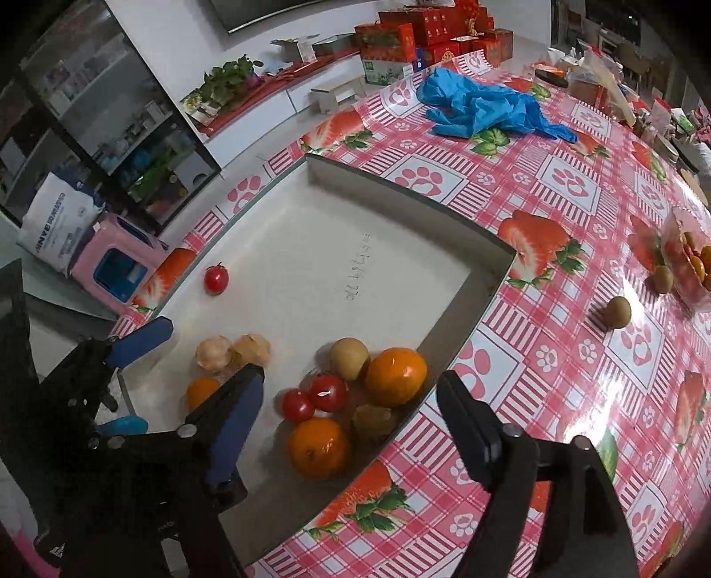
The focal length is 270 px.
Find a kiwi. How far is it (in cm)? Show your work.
Position in the image: (349, 358)
Edges: (338, 376), (359, 340)
Span in pixels = √((359 - 338)² + (376 - 340)²) = 42 px
Real span ≈ 2.5 cm
Depth = focal length × real span / span in pixels = 270 × 2.5 / 42 = 16.1 cm
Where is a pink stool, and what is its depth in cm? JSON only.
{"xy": [118, 262], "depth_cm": 88.8}
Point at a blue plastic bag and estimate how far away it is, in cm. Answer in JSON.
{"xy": [485, 109], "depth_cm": 22.9}
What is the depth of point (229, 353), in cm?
19.4
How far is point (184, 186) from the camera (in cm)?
115.5
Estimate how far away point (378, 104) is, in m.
0.28
